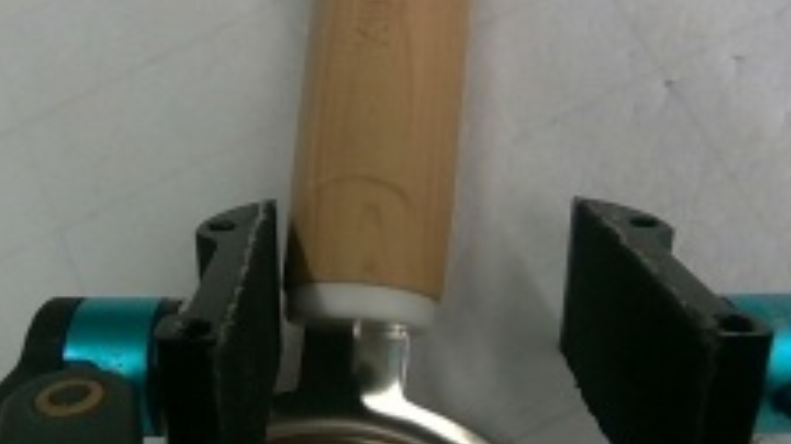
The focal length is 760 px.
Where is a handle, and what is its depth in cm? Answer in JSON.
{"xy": [390, 29], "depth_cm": 10.6}
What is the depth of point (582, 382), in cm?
9.3
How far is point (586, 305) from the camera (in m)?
0.087
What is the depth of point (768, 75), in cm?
11.3
